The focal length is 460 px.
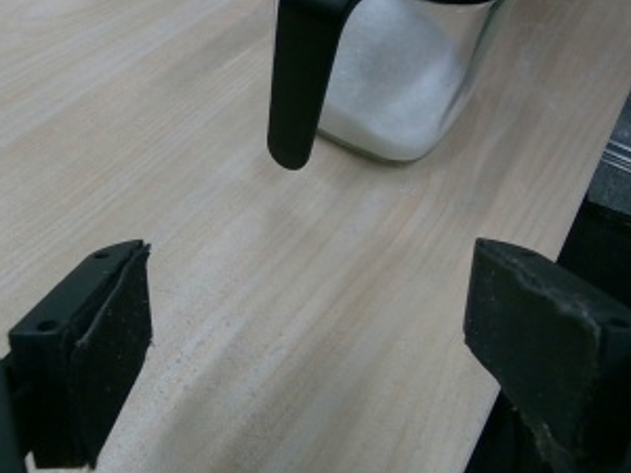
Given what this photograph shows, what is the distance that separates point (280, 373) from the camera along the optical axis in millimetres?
133

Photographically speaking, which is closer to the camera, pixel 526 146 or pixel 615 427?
pixel 615 427

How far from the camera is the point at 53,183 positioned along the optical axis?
0.528ft

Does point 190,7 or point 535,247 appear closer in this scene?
point 535,247

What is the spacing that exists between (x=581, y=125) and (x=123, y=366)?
216mm

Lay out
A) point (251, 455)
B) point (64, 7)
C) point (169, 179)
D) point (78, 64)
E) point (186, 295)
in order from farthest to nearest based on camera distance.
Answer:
point (64, 7) → point (78, 64) → point (169, 179) → point (186, 295) → point (251, 455)

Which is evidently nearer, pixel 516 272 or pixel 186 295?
pixel 516 272

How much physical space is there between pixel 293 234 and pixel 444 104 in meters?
0.07

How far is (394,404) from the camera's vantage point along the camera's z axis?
5.24 inches

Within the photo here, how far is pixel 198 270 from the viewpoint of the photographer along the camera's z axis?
0.489 ft

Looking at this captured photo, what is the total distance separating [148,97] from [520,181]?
0.16 meters

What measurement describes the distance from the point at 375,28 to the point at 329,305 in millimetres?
89

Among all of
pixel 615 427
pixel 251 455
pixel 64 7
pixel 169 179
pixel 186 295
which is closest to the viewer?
pixel 615 427

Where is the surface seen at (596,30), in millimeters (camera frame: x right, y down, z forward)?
(153, -113, 262)

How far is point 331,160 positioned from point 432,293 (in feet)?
0.21

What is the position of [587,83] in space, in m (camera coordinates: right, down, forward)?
(0.132, -0.075, 0.233)

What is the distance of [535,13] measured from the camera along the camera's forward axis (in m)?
0.27

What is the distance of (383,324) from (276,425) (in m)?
0.05

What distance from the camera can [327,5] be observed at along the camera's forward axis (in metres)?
0.11

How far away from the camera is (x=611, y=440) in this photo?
0.07 meters

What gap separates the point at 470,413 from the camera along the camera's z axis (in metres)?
0.14

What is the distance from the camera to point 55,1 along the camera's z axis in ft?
0.74

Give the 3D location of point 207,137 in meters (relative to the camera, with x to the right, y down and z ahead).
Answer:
(-0.044, -0.040, 0.183)
